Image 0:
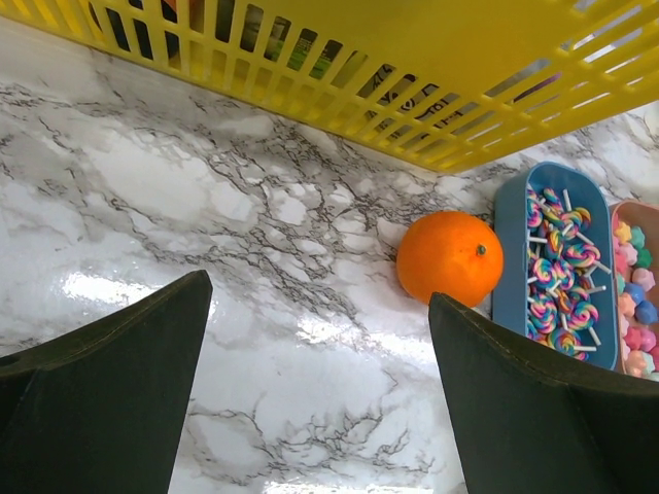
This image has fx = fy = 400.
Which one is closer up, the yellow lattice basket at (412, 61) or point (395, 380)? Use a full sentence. Measured from the camera, the closer of the yellow lattice basket at (412, 61) and point (395, 380) is the yellow lattice basket at (412, 61).
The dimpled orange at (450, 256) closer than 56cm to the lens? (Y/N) Y.
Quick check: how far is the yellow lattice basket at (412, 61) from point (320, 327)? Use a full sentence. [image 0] The vector from the yellow lattice basket at (412, 61) to point (320, 327) has a length of 18.5cm.
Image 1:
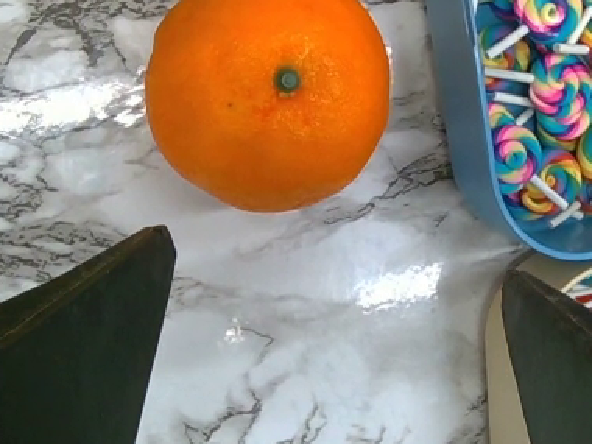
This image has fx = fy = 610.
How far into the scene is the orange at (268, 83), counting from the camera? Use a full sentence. From where the picture was taken, the orange at (268, 83) is about 16.0cm away.
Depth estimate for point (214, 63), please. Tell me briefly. The camera sees point (214, 63) at a depth of 16.1cm.
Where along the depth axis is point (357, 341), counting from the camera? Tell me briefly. The z-distance from the camera to point (357, 341) is 25.2cm.
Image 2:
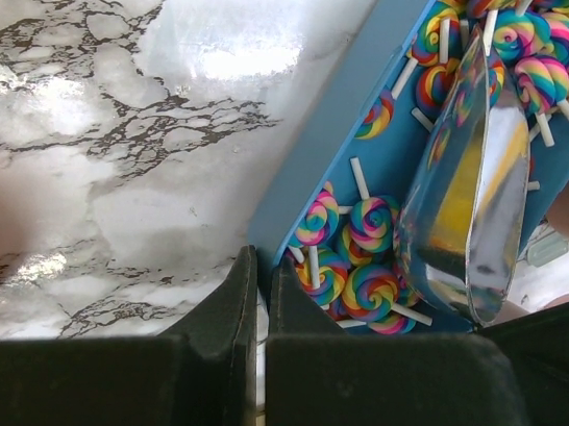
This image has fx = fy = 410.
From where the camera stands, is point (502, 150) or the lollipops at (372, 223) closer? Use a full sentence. For point (502, 150) versus the lollipops at (372, 223), closer to the camera is point (502, 150).
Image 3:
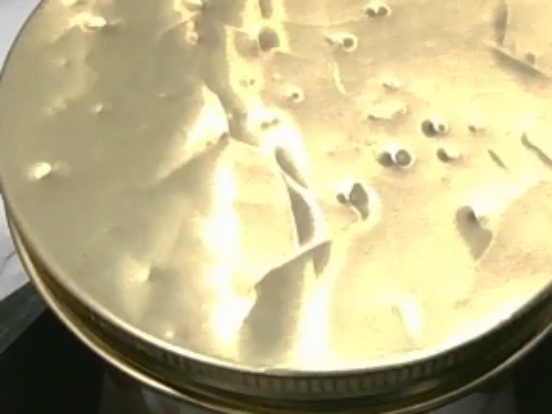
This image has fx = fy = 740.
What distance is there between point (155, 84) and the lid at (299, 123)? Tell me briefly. Going straight from point (155, 84) to the lid at (299, 123) covers 2.0cm.
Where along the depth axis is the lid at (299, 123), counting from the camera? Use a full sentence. As far as I can tell, the lid at (299, 123) is 9.2cm from the camera.
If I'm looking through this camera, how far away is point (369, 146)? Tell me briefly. Point (369, 146) has a depth from the camera of 9.0cm.
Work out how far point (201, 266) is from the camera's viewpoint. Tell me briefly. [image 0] Point (201, 266) sits 27.7cm from the camera.
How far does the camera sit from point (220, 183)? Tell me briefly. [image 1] From the lens, point (220, 183) is about 17.6cm away.
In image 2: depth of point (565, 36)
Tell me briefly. Point (565, 36) appears at a camera distance of 16.8cm.
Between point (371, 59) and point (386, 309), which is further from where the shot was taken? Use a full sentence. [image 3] Looking at point (386, 309) and point (371, 59), the one further back is point (371, 59).
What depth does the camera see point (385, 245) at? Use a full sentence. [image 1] As far as I can tell, point (385, 245) is 24.6cm from the camera.
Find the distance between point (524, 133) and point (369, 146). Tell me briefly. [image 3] Point (369, 146) lies at a distance from point (524, 133) of about 2.0cm.
